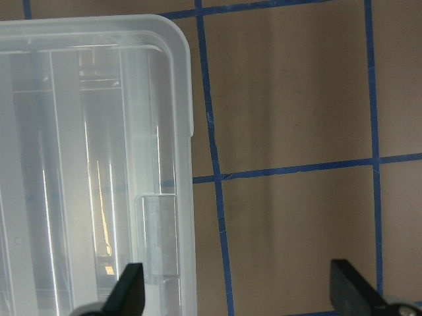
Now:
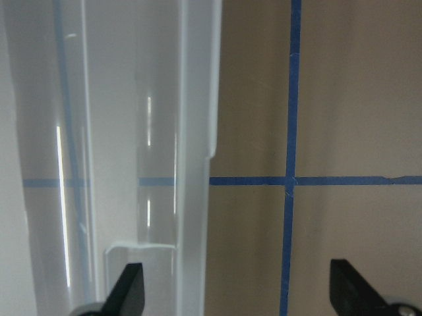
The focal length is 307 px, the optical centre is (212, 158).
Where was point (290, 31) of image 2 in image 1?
[367, 52]
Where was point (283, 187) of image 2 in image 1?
[371, 166]
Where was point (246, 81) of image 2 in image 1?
[338, 90]
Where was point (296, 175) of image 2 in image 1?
[380, 156]
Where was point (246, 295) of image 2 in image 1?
[349, 258]
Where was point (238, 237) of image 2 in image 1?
[340, 209]
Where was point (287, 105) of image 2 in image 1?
[369, 104]
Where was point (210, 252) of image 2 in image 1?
[318, 224]
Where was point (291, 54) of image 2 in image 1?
[368, 68]
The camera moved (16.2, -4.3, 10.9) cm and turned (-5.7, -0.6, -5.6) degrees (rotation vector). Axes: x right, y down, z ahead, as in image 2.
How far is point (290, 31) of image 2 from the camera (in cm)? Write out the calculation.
Match in image 1: (367, 52)
Lens distortion: small
Corrected for the turn = (367, 52) rotated by (5.7, 0.6, 5.6) degrees = (389, 33)
Shift in x = 389 − 290 = 99 px
Pixels from centre = 389 − 212 = 177 px
Depth = (focal length × move right − pixels from centre × move ahead) ÷ shift = (307 × 16.2 − 177 × 10.9) ÷ 99 = (4973.4 − 1929.3) ÷ 99 = 3044.1 ÷ 99 = 30.7 cm
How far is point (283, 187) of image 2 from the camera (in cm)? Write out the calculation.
Match in image 1: (371, 166)
Lens distortion: small
Corrected for the turn = (371, 166) rotated by (5.7, 0.6, 5.6) degrees = (375, 151)
Shift in x = 375 − 283 = 92 px
Pixels from centre = 375 − 212 = 163 px
Depth = (focal length × move right − pixels from centre × move ahead) ÷ shift = (307 × 16.2 − 163 × 10.9) ÷ 92 = (4973.4 − 1776.7) ÷ 92 = 3196.7 ÷ 92 = 34.7 cm
